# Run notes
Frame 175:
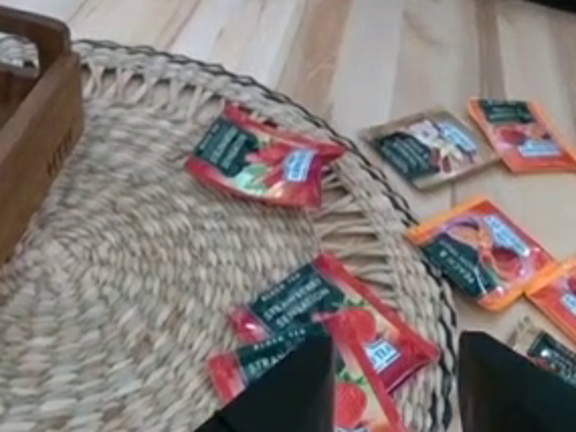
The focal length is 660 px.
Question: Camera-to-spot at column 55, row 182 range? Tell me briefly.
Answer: 0.339 metres, roughly.

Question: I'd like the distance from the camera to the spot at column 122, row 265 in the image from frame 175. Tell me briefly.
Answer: I'd estimate 0.311 metres.

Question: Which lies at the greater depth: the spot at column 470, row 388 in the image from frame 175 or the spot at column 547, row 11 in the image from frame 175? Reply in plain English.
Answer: The spot at column 547, row 11 in the image from frame 175.

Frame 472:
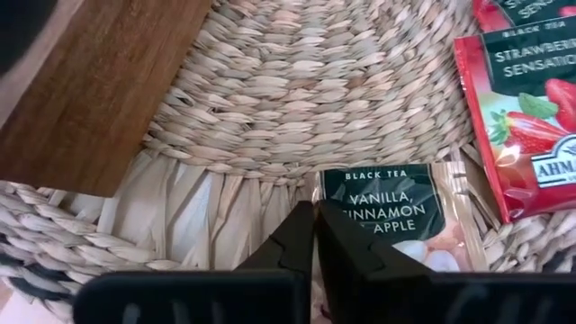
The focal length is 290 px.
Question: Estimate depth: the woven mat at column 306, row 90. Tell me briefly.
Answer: About 0.113 metres.

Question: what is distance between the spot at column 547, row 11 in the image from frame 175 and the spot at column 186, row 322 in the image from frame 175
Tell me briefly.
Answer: Close to 0.506 metres.

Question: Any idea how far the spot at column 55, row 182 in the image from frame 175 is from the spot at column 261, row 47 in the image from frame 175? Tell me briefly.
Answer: Around 0.203 metres, point to point.

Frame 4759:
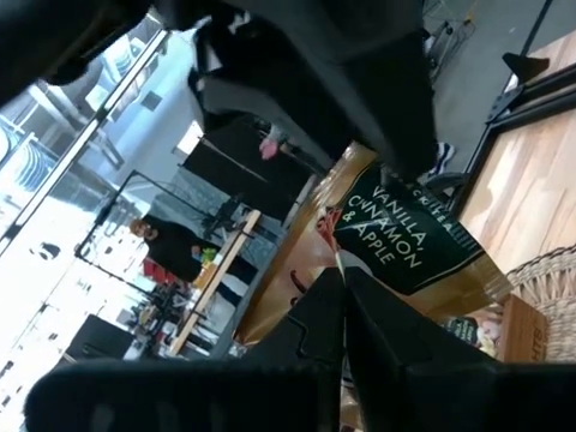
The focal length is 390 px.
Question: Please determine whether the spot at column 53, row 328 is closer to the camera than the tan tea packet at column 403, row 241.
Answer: no

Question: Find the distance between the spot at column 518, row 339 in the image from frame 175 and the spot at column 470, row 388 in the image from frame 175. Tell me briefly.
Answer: Somewhere around 0.249 metres.

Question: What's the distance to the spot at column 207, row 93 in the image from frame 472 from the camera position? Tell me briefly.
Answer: I'd estimate 0.109 metres.

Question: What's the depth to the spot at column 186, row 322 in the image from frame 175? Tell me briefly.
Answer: Somewhere near 0.294 metres.

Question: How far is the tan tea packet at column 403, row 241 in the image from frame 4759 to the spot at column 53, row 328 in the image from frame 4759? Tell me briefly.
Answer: My estimate is 4.354 metres.

